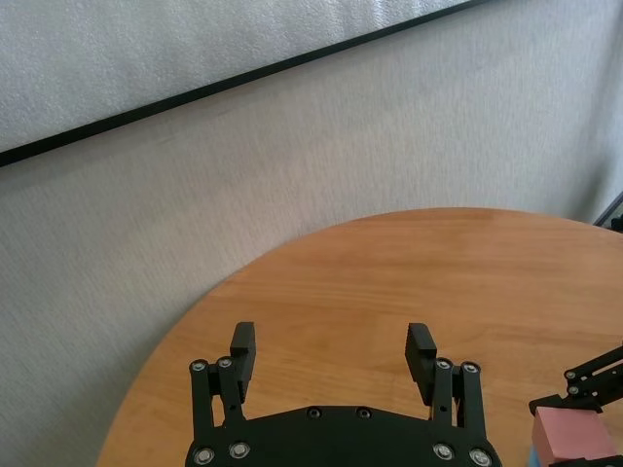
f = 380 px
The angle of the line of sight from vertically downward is 61°.
